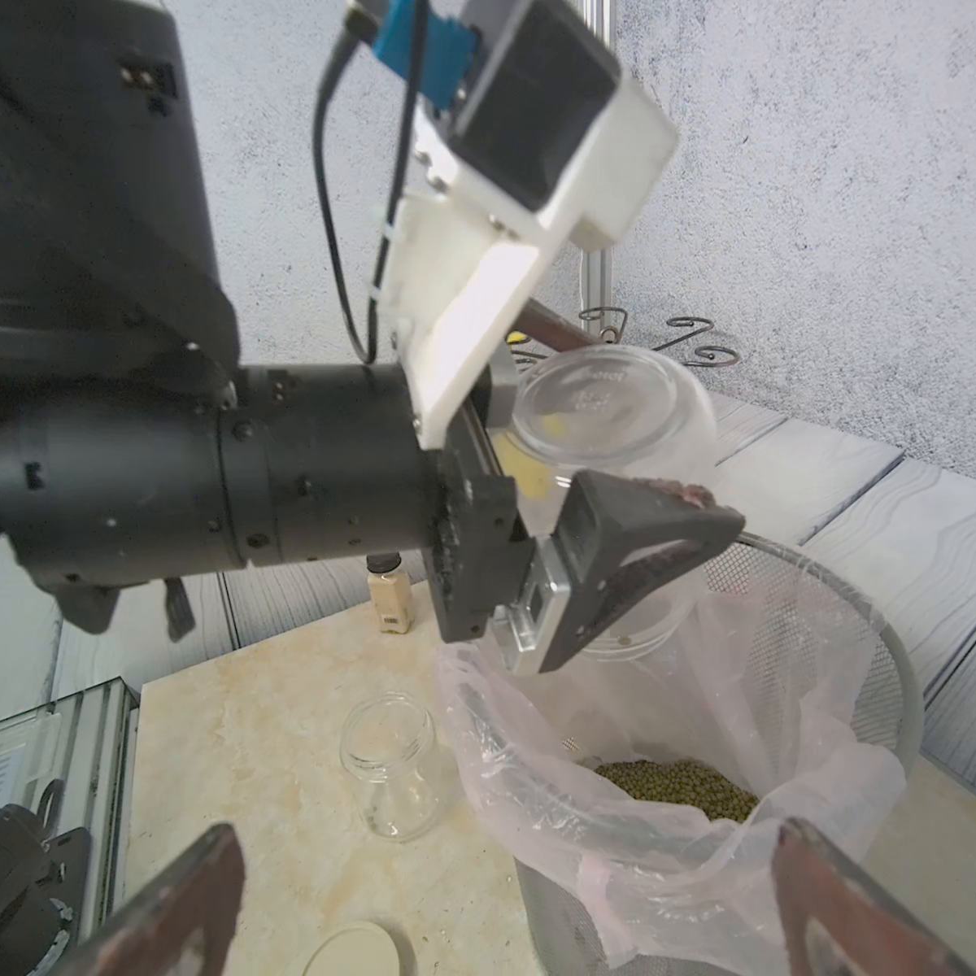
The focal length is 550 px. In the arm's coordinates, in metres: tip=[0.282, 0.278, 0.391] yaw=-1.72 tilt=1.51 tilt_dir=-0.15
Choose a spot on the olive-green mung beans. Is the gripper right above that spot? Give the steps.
Olive-green mung beans: pixel (677, 785)
Spot straight below the gripper: below the picture
Error right in the picture: about 0.114 m
Error up in the picture: about 0.228 m
Picture right, in the arm's axes = (cos(yaw), sin(yaw)) = (cos(-1.72), sin(-1.72)) = (-0.149, -0.989)
Picture up, in the arm's axes = (-sin(yaw), cos(yaw)) = (0.989, -0.149)
Move = error right * picture right + error up * picture up = 0.114 * (-0.149, -0.989) + 0.228 * (0.989, -0.149) = (0.209, -0.147) m
Goal = tip + move = (0.282, 0.278) + (0.209, -0.147) = (0.491, 0.131) m
Length of the move = sqrt(0.209^2 + (-0.147)^2) = 0.256 m
Lined up (within 0.02 m)? 0.256 >= 0.02, so no
